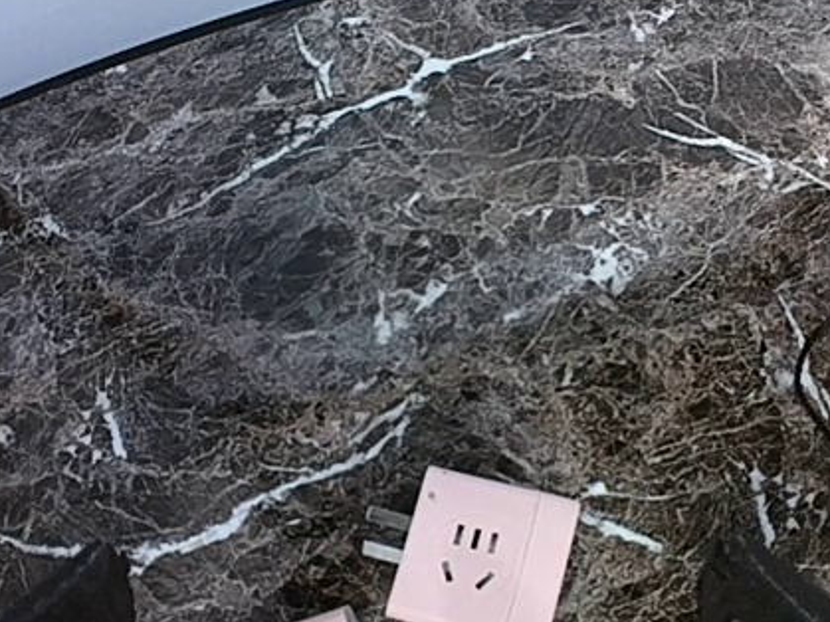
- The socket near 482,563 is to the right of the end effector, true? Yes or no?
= Yes
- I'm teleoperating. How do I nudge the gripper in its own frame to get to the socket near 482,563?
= Right by 2.2 cm / down by 11.1 cm / forward by 9.2 cm
